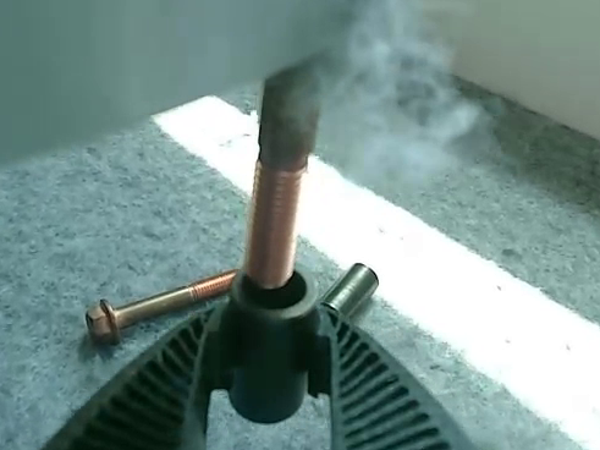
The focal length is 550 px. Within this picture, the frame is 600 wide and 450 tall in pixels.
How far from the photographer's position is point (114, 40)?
0.203 feet

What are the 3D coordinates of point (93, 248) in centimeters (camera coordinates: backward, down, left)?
(-28.3, 1.2, 10.6)

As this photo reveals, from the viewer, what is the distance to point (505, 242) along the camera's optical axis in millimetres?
326

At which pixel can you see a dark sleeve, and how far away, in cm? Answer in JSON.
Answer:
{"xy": [265, 369], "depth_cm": 11.7}

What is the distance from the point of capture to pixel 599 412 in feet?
0.815

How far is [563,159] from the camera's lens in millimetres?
403

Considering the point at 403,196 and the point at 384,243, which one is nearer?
the point at 384,243

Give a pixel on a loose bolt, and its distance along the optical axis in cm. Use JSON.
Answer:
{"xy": [158, 306], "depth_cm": 25.2}

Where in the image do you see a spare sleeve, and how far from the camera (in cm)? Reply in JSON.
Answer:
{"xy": [350, 290], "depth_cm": 26.4}

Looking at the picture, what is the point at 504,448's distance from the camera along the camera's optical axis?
0.230m

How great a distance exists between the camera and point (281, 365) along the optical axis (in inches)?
4.58

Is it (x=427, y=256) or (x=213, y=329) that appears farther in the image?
(x=427, y=256)

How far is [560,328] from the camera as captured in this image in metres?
0.282

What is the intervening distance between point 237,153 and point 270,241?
0.257 metres

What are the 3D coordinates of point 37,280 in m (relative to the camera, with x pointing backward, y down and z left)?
(-0.264, 0.026, 0.125)

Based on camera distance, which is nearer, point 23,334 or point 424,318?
point 23,334

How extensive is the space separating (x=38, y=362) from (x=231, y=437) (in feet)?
0.288

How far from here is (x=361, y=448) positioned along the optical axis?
87 millimetres

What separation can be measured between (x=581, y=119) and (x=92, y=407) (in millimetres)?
441

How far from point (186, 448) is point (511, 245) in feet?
0.906
